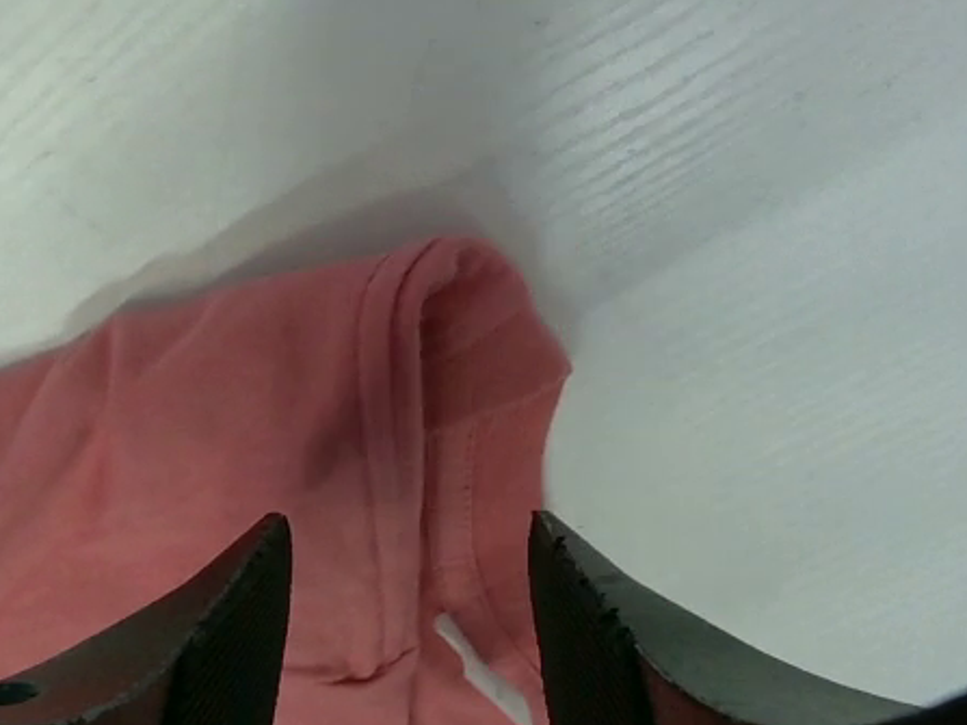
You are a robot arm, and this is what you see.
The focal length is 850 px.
* **the white label lateral position vs fingertips:** Right: 2 cm.
* **the white label camera depth:** 23 cm.
